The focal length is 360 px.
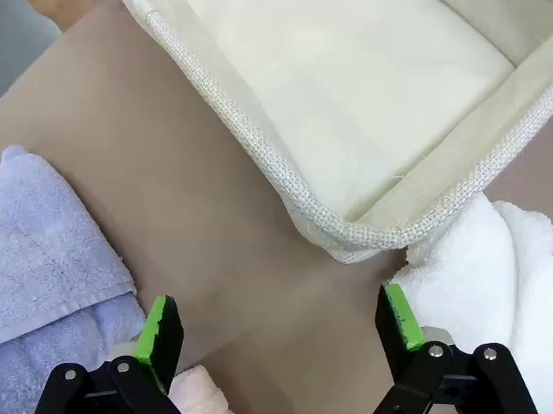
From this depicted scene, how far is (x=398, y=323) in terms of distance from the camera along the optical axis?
0.371 feet

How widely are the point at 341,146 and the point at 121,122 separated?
0.569 ft

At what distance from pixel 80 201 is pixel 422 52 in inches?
11.11

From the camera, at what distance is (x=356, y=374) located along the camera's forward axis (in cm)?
23.3

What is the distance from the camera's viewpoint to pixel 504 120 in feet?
0.417

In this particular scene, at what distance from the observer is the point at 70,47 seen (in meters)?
0.287

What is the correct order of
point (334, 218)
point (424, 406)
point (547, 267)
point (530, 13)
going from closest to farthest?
point (424, 406) → point (334, 218) → point (547, 267) → point (530, 13)

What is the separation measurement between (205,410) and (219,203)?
15.7cm

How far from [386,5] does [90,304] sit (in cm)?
30.2

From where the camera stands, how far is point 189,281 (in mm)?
252

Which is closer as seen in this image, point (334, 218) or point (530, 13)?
point (334, 218)

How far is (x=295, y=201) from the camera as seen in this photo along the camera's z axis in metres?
0.113

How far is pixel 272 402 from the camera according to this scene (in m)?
0.237

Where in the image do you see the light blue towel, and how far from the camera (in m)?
[27,256], 0.183 m

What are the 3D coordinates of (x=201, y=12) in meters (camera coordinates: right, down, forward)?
(-0.061, -0.160, 0.265)

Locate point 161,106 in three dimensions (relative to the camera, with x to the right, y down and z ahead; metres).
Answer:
(-0.090, -0.078, 0.267)

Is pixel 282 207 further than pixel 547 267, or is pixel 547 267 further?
pixel 282 207

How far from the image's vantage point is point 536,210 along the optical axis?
0.226m
